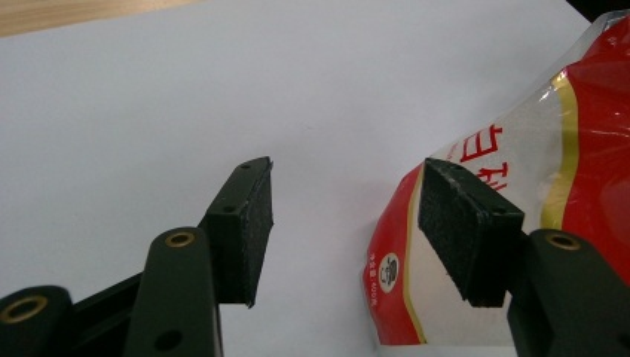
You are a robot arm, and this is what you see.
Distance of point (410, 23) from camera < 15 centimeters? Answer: No.
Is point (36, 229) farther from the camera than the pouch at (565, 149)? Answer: Yes.
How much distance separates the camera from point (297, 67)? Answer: Roughly 29.1 centimeters.
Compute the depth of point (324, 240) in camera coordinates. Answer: Roughly 22.5 centimeters.
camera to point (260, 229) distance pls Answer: Roughly 8.9 centimeters.
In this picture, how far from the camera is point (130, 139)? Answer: Roughly 22.1 centimeters.
